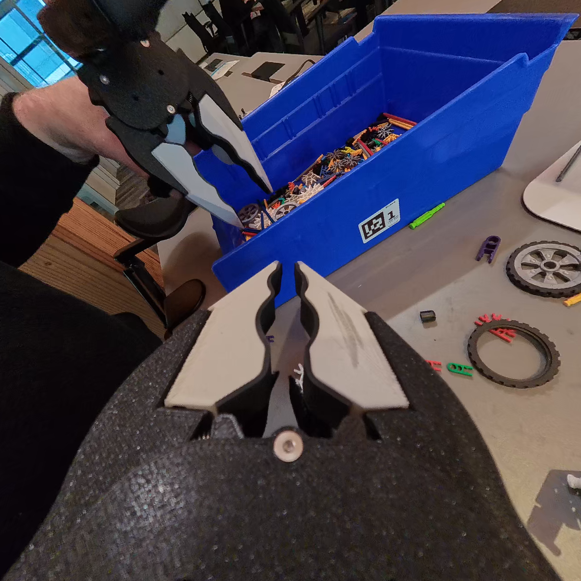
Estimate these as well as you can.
how far is it the spot at (237, 112) to the spot at (142, 92)
a: 104 centimetres
b: 51 centimetres
c: 73 centimetres
-> a
Where along the depth axis is the spot at (142, 92), counting from the camera?
a: 19 centimetres
b: 37 centimetres
-> a
By what amount is the spot at (457, 326) deeper than the spot at (556, 530)?
a: 6 centimetres
b: 4 centimetres
-> a
I need to know: is the spot at (237, 112) over 80 centimetres from the camera?
a: No
b: Yes
-> b
How far off is the spot at (5, 102) from whoever took this picture?
a: 22 centimetres
b: 13 centimetres
-> a
Identify whichever of the spot at (285, 292) and the spot at (190, 17) lies farther from the camera.
a: the spot at (190, 17)
b: the spot at (285, 292)
-> a
